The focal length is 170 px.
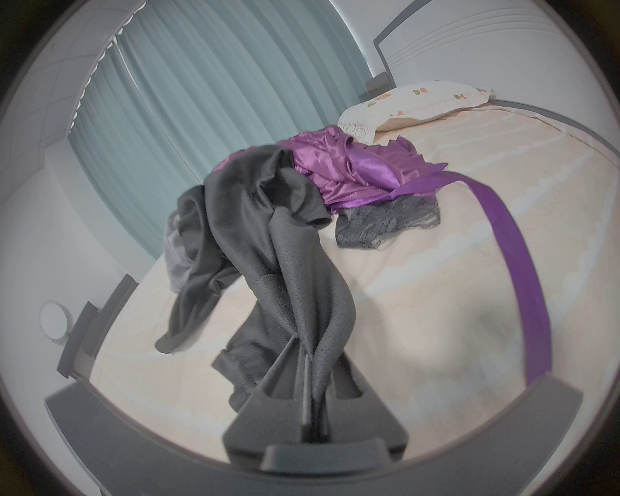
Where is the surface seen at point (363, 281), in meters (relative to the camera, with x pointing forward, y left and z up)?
(0.115, -0.039, -0.024)

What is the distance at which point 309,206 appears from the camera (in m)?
0.197

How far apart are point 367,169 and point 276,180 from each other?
0.365 ft

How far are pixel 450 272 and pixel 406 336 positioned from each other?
4.9 cm

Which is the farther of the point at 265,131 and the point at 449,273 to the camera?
the point at 265,131

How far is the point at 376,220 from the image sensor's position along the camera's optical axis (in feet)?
0.461

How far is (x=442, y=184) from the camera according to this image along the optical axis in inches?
5.02

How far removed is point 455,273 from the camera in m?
0.083

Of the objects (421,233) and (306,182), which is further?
(306,182)

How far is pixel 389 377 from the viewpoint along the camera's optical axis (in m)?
0.066

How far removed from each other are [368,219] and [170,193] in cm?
201.7

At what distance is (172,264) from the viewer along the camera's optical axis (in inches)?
8.99

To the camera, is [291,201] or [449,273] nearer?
[449,273]

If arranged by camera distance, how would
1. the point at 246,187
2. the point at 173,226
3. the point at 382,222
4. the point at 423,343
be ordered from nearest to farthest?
the point at 423,343 → the point at 382,222 → the point at 246,187 → the point at 173,226

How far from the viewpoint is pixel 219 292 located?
0.638 feet

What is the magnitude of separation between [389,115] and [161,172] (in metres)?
1.942

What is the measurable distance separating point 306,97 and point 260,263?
1391 mm

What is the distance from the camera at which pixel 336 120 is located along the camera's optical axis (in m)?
1.100

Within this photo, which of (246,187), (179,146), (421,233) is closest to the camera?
(421,233)

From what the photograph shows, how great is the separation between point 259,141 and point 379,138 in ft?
3.789

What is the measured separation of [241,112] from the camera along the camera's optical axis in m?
1.007

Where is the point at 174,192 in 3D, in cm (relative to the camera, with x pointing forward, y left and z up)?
(137.7, 138.9, 57.6)

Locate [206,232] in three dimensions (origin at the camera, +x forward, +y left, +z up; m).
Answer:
(0.176, 0.120, 0.018)
